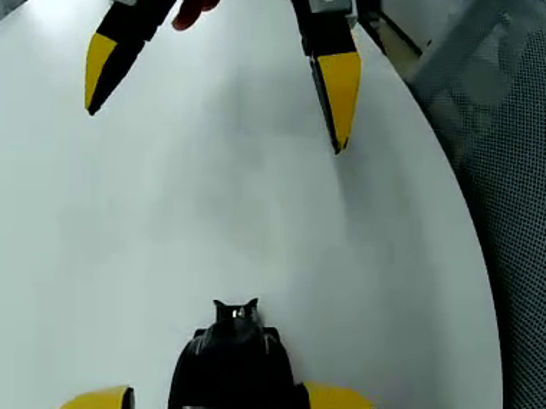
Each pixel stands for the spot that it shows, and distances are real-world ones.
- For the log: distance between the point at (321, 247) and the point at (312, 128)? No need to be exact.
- about 11 cm
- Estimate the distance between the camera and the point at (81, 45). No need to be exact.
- about 39 cm
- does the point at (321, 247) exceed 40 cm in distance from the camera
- no
